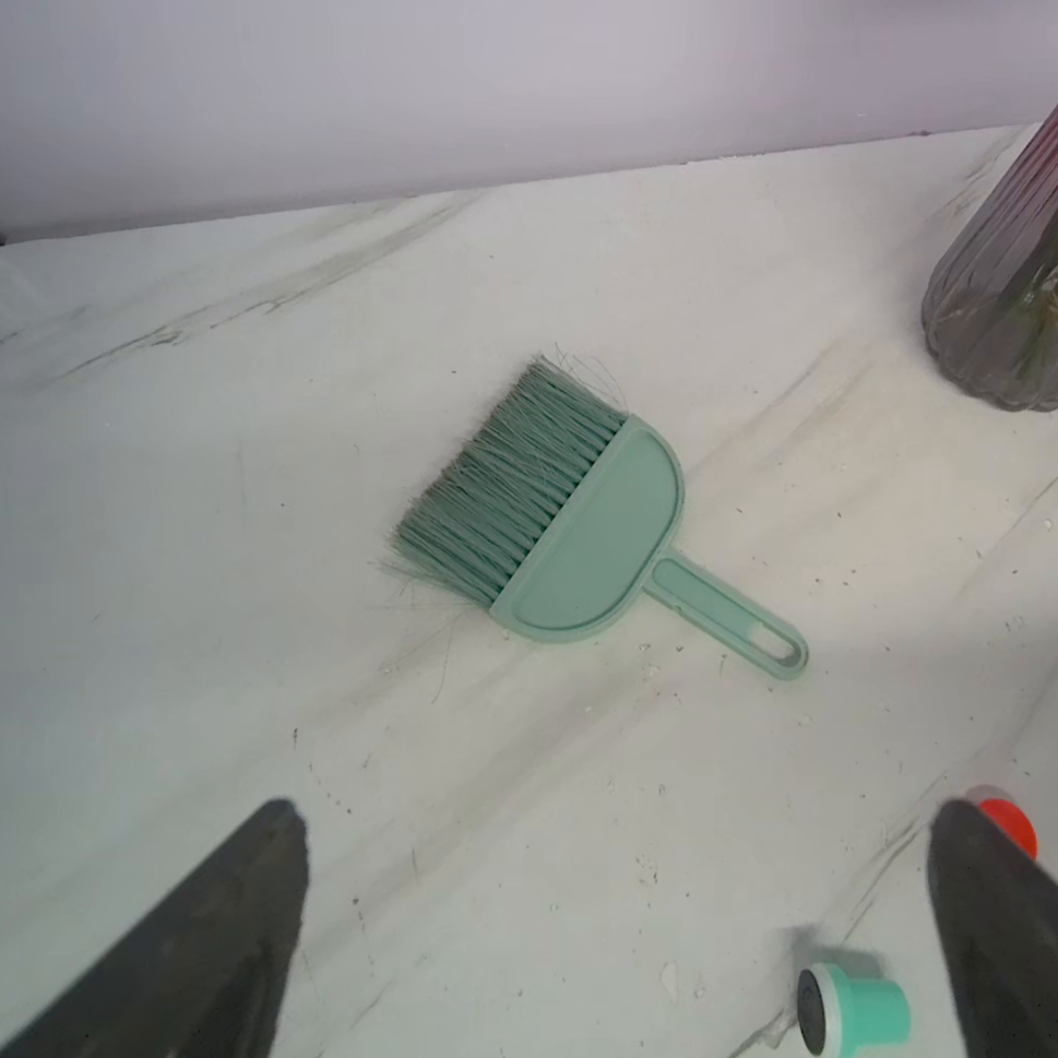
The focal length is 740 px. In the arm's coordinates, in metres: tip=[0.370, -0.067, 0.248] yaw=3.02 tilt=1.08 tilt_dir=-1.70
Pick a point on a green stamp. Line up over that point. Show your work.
Green stamp: pixel (850, 1012)
Going straight down, the gripper lands at: (626, 928)
Error right in the picture ≈ 0.076 m
Error up in the picture ≈ -0.024 m
Picture right, in the arm's axes = (cos(yaw), sin(yaw)) = (cos(3.02), sin(3.02)) = (-0.993, 0.121)
Picture up, in the arm's axes = (-sin(yaw), cos(yaw)) = (-0.121, -0.993)
Move = error right × picture right + error up × picture up = 0.076 × (-0.993, 0.121) + (-0.024) × (-0.121, -0.993) = (-0.073, 0.033) m
Target = tip + move = (0.370, -0.067) + (-0.073, 0.033) = (0.297, -0.034) m
Length of the move = √((-0.073)² + 0.033²) = 0.080 m
Lined up already (within 0.02 m)? 0.080 ≥ 0.02, so no
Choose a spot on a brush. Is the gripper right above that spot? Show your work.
Brush: pixel (571, 519)
Going straight down, the gripper lands at: (626, 928)
Error right in the picture ≈ -0.026 m
Error up in the picture ≈ 0.157 m
Picture right, in the arm's axes = (cos(yaw), sin(yaw)) = (cos(3.02), sin(3.02)) = (-0.993, 0.121)
Picture up, in the arm's axes = (-sin(yaw), cos(yaw)) = (-0.121, -0.993)
Move = error right × picture right + error up × picture up = -0.026 × (-0.993, 0.121) + 0.157 × (-0.121, -0.993) = (0.007, -0.159) m
Target = tip + move = (0.370, -0.067) + (0.007, -0.159) = (0.377, -0.226) m
Length of the move = √(0.007² + (-0.159)²) = 0.159 m
Lined up (within 0.02 m)? 0.159 ≥ 0.02, so no
